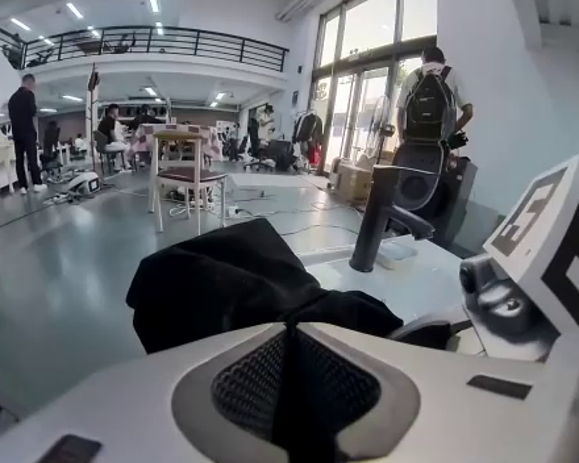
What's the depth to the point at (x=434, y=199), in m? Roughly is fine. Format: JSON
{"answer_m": 1.55}
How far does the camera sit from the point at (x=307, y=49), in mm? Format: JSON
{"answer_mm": 3879}
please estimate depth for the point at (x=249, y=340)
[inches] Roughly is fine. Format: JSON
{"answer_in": 3}
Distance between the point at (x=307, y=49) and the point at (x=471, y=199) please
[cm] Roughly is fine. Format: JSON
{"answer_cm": 504}
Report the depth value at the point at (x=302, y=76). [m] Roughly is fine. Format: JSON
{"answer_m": 4.17}
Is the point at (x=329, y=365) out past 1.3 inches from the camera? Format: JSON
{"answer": true}
